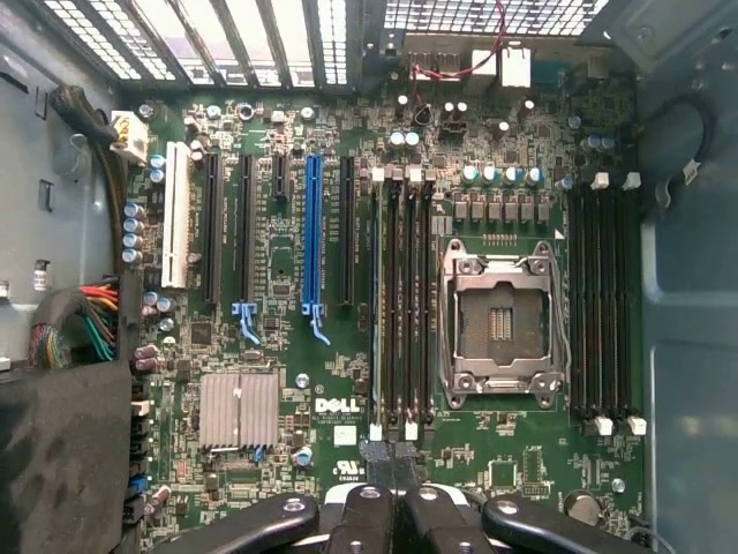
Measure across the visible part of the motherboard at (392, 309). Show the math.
Real size ≈ 30.5 cm
Edge pixels: (142, 316), (637, 304)
Size in pixels = √((637 − 142)² + (316 − 304)²) = 495 px
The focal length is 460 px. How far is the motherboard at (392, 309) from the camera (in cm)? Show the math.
Distance = focal length × real size / size in pixels = 460 × 30.5 / 495 = 28.3 cm
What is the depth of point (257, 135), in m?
0.284
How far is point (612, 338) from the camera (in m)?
0.282
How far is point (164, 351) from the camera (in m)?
0.274
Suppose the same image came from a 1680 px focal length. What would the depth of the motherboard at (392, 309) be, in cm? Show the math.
Distance = focal length × real size / size in pixels = 1680 × 30.5 / 495 = 103.5 cm
